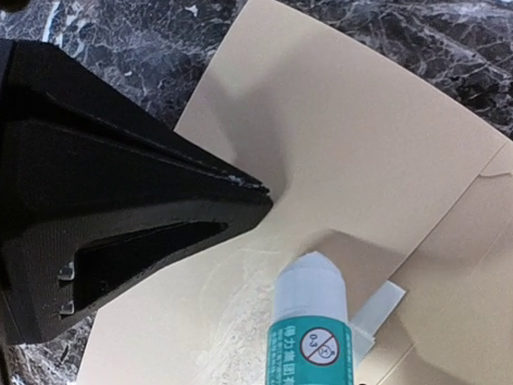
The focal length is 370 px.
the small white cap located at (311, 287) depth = 10 cm
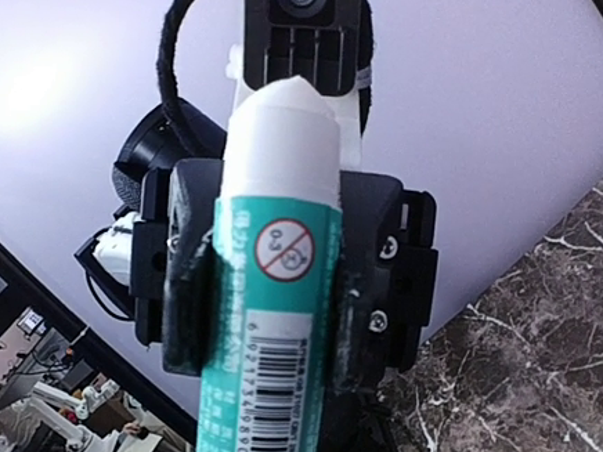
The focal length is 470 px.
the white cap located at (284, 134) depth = 7 cm
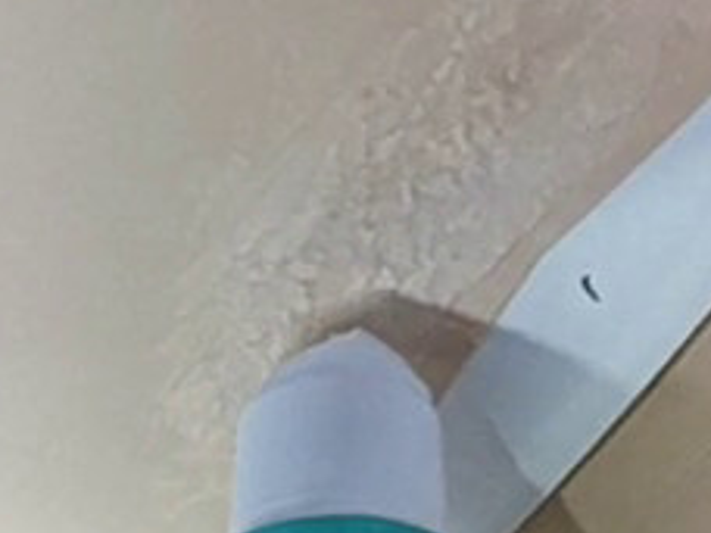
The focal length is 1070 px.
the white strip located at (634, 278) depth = 10 cm
